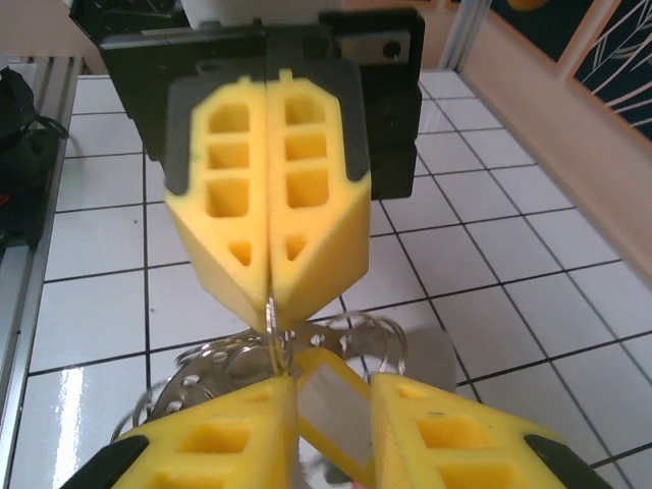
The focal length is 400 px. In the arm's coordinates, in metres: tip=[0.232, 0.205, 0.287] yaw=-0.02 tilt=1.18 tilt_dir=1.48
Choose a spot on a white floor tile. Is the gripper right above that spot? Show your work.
White floor tile: pixel (492, 340)
Spot straight below the gripper: below the image
Offset right in the image ≈ 0.221 m
Offset up in the image ≈ 0.173 m
Image right, in the arm's axes = (cos(yaw), sin(yaw)) = (cos(-0.02), sin(-0.02)) = (1.000, -0.020)
Image up, in the arm's axes = (-sin(yaw), cos(yaw)) = (0.020, 1.000)
Move = offset right × image right + offset up × image up = 0.221 × (1.000, -0.020) + 0.173 × (0.020, 1.000) = (0.224, 0.169) m
Target = tip + move = (0.232, 0.205) + (0.224, 0.169) = (0.456, 0.374) m
Distance to move = √(0.224² + 0.169²) = 0.281 m
Lined up (within 0.02 m)? 0.281 ≥ 0.02, so no
